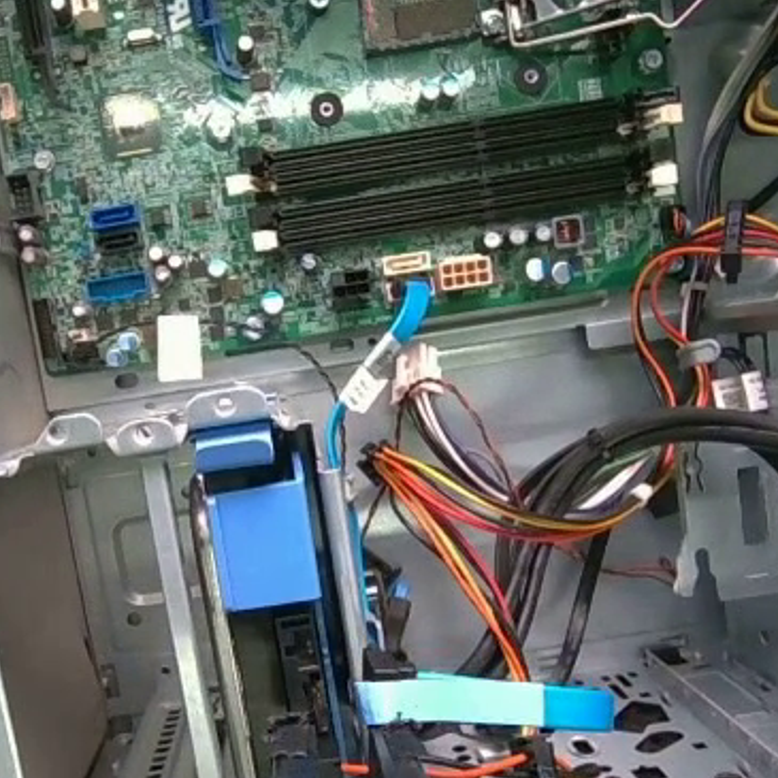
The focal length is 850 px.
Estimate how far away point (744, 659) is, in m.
0.332
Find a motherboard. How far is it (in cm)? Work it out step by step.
Pixel: (261, 128)
Opposite edges: (3, 155), (668, 155)
Size in pixels = 668 - 3 = 665 px
Actual size ≈ 24.6 cm
Depth = focal length × actual size / size in pixels = 850 × 24.6 / 665 = 31.4 cm
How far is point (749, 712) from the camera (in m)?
0.300
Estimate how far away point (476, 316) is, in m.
0.334
